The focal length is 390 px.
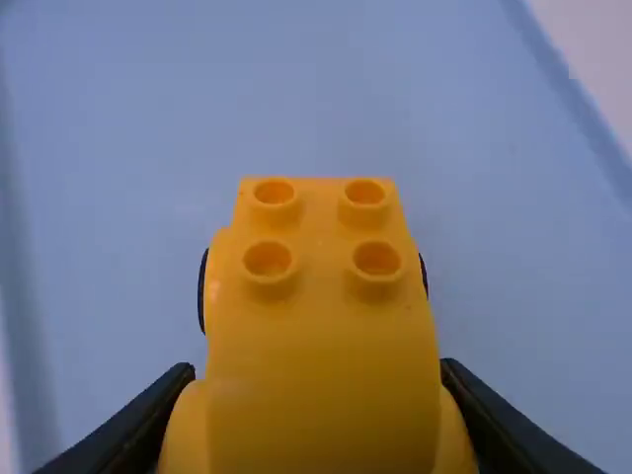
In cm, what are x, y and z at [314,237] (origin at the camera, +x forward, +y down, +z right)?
(8.0, -0.1, -0.1)

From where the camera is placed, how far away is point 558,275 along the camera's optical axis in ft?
0.529

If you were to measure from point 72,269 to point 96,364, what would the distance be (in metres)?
0.042

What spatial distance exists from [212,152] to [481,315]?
0.139 meters

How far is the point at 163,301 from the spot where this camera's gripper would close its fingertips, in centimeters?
9.2

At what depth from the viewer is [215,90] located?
196mm

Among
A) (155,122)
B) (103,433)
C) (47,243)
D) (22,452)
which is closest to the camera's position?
(103,433)

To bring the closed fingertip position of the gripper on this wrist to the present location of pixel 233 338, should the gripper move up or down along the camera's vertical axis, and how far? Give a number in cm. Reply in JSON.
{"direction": "up", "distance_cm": 1.8}

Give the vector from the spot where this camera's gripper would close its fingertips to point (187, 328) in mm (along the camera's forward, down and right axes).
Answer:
(62, 0, -53)

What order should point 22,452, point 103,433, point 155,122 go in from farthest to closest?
point 155,122 > point 22,452 > point 103,433

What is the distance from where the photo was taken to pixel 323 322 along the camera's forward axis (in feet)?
0.224

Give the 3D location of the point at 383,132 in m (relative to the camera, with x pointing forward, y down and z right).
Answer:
(0.193, -0.054, 0.033)

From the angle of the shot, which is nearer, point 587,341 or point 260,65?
point 587,341

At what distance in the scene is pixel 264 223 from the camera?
8.1 centimetres

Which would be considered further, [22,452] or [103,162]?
[103,162]

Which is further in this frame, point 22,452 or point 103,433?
point 22,452

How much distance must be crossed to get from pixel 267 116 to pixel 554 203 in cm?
14.1

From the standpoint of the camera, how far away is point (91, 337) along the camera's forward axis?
154mm

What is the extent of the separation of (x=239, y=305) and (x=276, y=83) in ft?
0.527

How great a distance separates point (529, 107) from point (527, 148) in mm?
26

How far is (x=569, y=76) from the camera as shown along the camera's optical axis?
198mm

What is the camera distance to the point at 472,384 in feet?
0.253

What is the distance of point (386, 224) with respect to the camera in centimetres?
8.3

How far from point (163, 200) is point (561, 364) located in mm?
179

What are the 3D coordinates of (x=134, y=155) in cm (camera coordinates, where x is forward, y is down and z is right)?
(18.1, -4.0, -8.6)

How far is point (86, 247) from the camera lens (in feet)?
0.542

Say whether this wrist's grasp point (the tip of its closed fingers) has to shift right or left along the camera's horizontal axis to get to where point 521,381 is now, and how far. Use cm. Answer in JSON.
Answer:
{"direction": "right", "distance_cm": 7.7}
